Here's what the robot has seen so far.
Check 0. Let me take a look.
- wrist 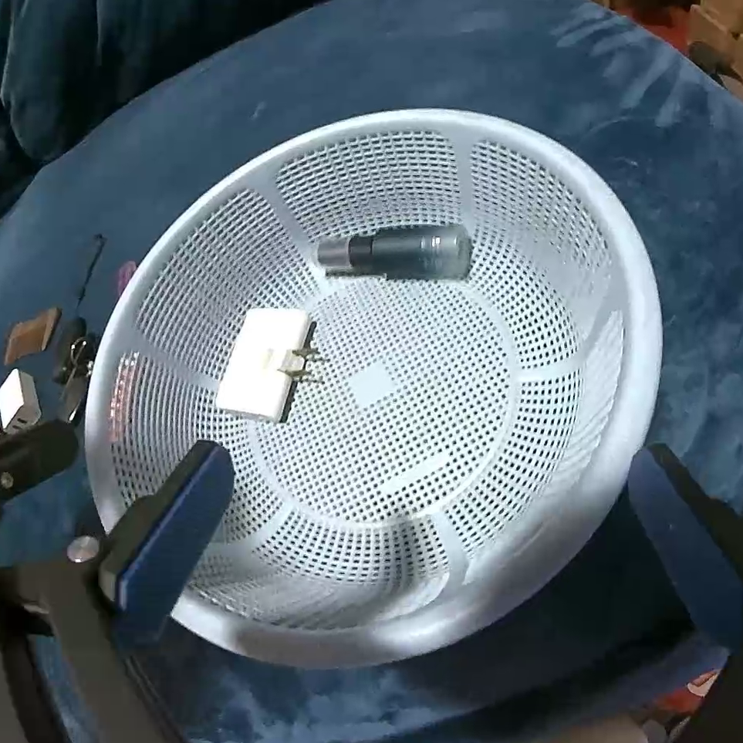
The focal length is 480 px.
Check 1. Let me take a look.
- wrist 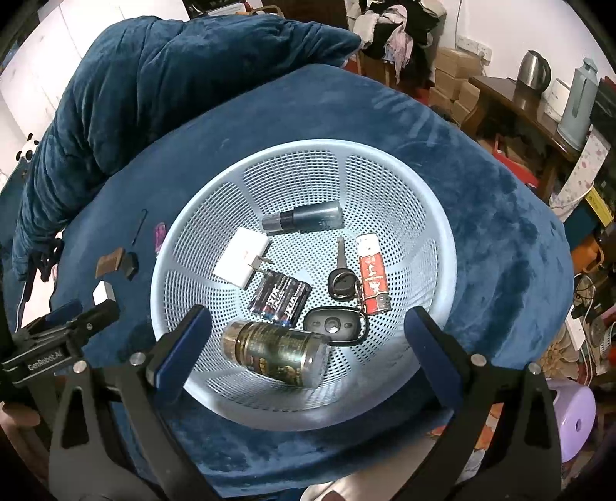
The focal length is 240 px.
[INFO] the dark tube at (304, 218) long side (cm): 9.4
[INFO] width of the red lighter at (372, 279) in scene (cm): 2.4
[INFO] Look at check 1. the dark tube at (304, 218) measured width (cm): 3.0
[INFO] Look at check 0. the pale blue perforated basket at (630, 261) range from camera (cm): 15.6
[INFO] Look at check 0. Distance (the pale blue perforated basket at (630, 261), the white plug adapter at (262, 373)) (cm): 19.4
